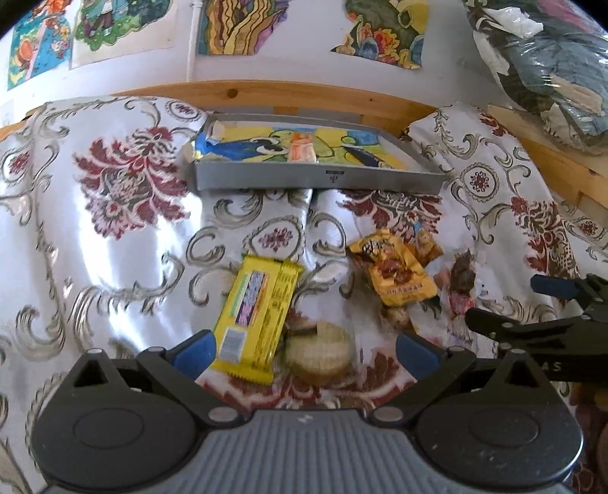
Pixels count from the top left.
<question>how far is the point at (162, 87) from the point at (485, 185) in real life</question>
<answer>From the point at (485, 185) to the point at (162, 87) it is 23.5 inches.</answer>
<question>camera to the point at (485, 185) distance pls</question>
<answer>The estimated depth of the point at (485, 185) from the camera is 14.8 inches.</answer>
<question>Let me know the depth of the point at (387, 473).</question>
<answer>The point at (387, 473) is at a depth of 1.6 inches.</answer>
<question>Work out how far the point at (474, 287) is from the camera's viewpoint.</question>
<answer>In camera coordinates, the point at (474, 287) has a depth of 10.2 inches.</answer>
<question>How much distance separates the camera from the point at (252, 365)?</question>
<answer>The depth at the point at (252, 365) is 7.7 inches.</answer>
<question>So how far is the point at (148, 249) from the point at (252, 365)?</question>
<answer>Measured point to point, the point at (148, 249) and the point at (252, 365) are 6.0 inches apart.</answer>
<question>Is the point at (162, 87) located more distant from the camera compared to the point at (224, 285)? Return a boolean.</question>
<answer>True</answer>
